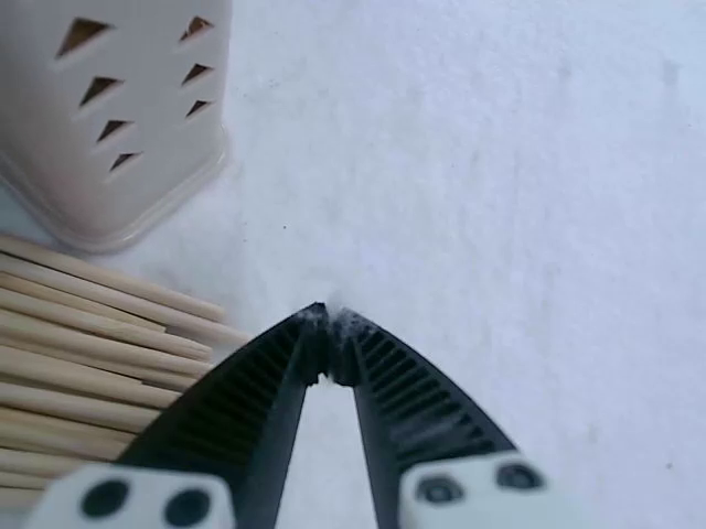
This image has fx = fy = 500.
Between the chopsticks at [77, 364] and the basket at [120, 110], the more distant from the lens is the chopsticks.
The image puts the spot at pixel [194, 475] at a depth of 79 millimetres.
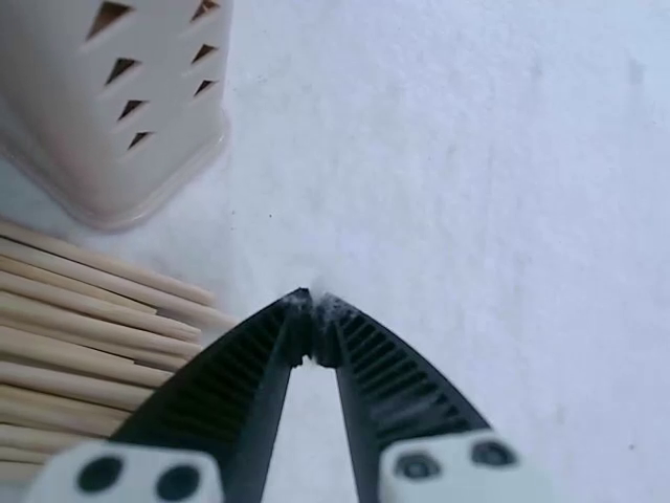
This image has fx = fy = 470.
Between the spot at pixel [581, 290] and the basket at [116, 105], the more distant from the lens is the spot at pixel [581, 290].
The image puts the spot at pixel [331, 72] at a depth of 227 millimetres.
